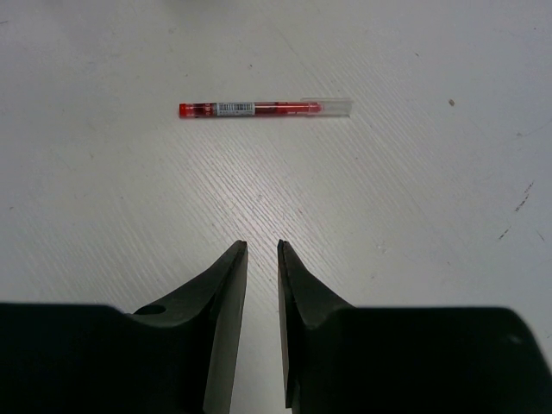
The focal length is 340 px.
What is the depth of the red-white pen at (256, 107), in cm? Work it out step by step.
Actual size ≈ 14.2 cm
Endpoints: (179, 108), (351, 107)
Size in pixels = √((351 - 179)² + (108 - 107)²) = 172 px
Depth = focal length · actual size / size in pixels = 340 · 14.2 / 172 = 28.1 cm
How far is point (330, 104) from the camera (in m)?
0.286
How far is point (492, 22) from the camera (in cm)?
33.8
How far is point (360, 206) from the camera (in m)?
0.274
